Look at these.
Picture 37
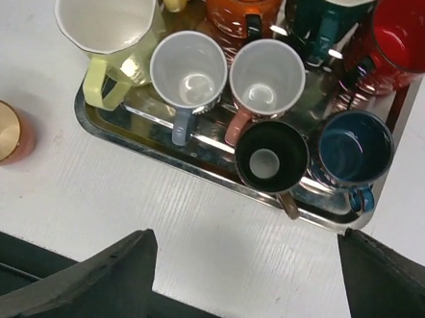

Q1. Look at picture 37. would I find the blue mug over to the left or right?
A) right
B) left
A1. A) right

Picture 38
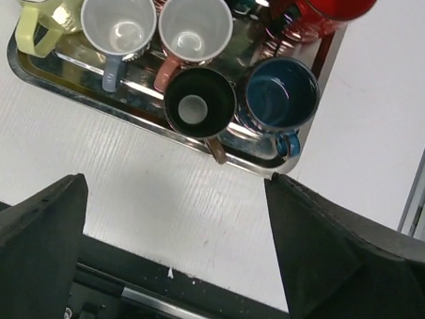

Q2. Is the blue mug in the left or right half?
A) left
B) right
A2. B) right

